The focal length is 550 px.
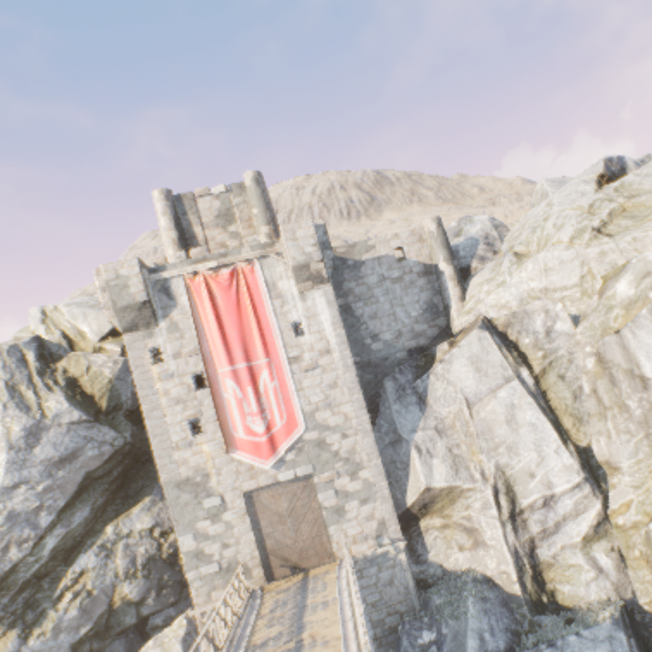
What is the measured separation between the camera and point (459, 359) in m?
25.6

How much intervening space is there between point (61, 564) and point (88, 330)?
1070 centimetres

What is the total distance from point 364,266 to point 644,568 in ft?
60.6

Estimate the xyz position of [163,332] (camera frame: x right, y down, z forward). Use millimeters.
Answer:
(-6740, 379, 24888)

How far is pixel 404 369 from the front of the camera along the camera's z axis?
27.5 m

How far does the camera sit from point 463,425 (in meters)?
24.3

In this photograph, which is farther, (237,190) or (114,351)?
(237,190)

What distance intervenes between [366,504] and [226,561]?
6238 mm

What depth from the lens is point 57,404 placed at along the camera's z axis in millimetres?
25179

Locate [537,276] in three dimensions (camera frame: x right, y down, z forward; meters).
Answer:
(10.04, -2.30, 25.21)

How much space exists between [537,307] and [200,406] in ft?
52.1

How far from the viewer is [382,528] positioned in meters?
23.4

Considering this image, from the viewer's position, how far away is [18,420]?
80.8ft

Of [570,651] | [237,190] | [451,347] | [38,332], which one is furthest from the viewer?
[237,190]

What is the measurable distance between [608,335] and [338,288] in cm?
1306

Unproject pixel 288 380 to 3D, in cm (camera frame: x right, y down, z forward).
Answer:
(-149, 245, 2446)

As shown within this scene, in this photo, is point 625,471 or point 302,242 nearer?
point 625,471

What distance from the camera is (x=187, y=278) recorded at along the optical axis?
82.5 feet

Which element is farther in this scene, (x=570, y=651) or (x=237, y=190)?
(x=237, y=190)

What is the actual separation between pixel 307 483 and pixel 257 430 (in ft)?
10.4

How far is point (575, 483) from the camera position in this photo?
805 inches

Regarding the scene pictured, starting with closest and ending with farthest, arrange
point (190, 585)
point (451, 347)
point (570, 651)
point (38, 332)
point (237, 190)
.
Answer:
point (570, 651) → point (190, 585) → point (451, 347) → point (38, 332) → point (237, 190)

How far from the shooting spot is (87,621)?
23069 mm
